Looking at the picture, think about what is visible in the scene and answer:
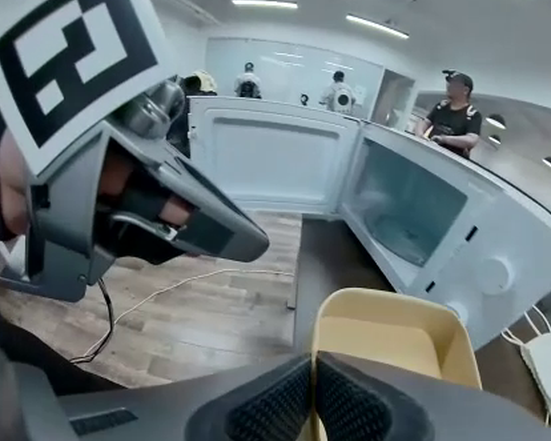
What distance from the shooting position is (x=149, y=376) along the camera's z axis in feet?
2.367

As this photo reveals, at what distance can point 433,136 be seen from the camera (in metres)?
1.365

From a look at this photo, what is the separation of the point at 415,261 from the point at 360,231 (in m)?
0.140

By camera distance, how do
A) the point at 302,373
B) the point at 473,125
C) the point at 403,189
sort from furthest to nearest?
the point at 473,125 → the point at 403,189 → the point at 302,373

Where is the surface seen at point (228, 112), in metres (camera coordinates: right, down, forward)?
(-0.095, -0.209, 0.383)

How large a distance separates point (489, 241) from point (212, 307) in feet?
3.927

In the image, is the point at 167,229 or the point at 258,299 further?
the point at 258,299

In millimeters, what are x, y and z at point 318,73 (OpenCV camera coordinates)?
(848, -3427, 4192)

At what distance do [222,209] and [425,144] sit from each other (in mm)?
306

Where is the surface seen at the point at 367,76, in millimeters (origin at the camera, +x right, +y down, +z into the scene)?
(1989, -3502, 4033)

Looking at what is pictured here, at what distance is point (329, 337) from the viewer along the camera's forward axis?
0.128m

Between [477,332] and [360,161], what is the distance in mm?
409

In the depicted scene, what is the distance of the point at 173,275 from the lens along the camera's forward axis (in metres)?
1.245

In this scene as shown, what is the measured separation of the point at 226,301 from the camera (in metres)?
1.110

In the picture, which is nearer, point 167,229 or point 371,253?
point 167,229

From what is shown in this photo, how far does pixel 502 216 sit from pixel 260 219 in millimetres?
1781

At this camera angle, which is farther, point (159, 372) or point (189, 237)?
point (159, 372)

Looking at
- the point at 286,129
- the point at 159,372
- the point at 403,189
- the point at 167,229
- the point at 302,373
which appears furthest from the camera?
the point at 159,372

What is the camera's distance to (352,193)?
48.7 cm

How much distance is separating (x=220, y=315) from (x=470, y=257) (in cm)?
113.3

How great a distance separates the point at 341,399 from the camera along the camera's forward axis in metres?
0.066

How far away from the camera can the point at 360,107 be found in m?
4.403

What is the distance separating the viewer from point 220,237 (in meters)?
0.123
